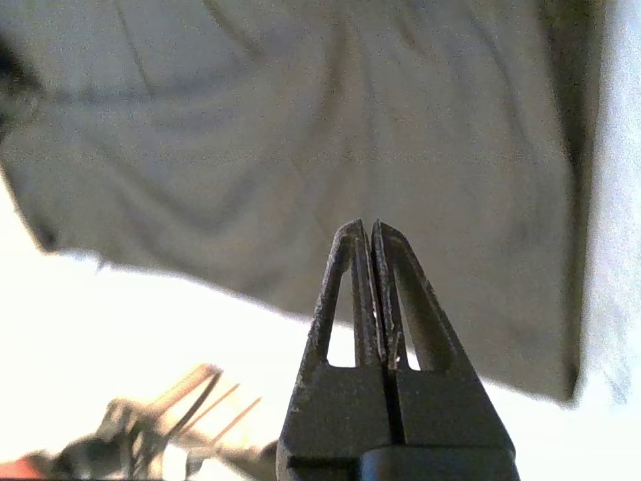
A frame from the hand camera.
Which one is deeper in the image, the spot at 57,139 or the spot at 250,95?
the spot at 57,139
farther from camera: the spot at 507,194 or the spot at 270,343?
the spot at 270,343
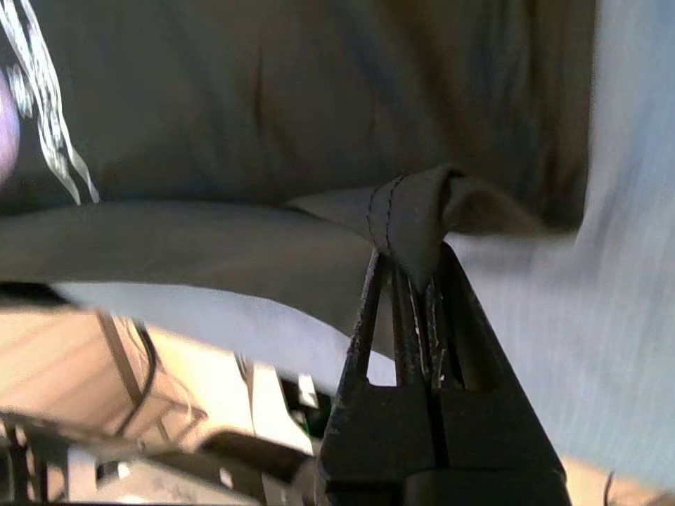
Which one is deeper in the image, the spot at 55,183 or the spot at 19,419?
the spot at 19,419
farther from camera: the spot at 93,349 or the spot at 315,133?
the spot at 93,349
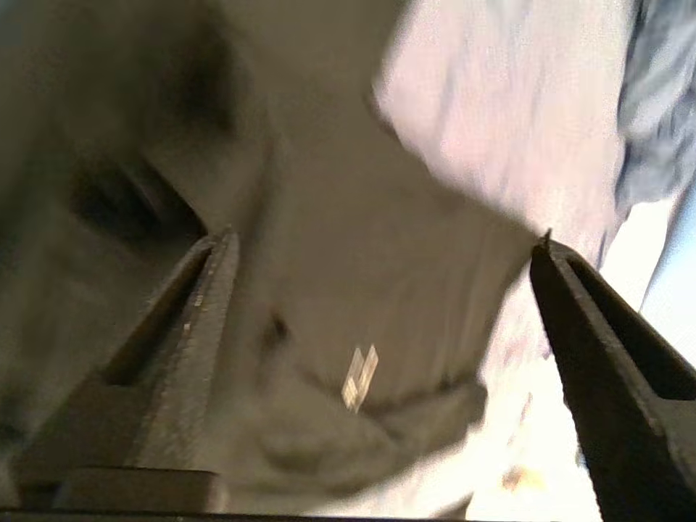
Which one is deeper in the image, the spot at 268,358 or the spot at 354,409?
the spot at 354,409
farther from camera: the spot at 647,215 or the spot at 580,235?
the spot at 647,215
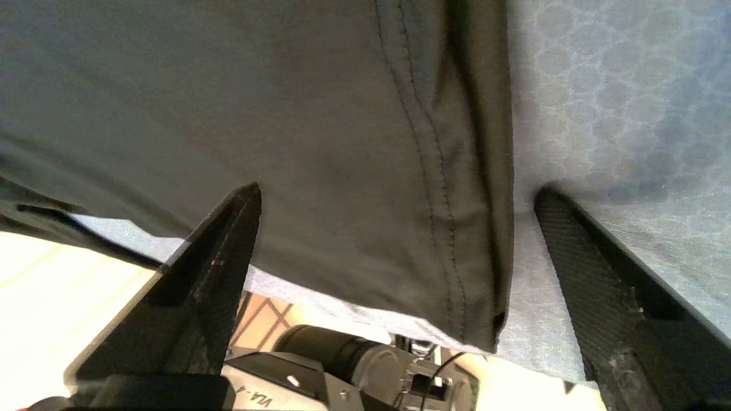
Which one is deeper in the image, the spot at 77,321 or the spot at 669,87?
the spot at 77,321
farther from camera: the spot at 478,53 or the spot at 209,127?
the spot at 209,127
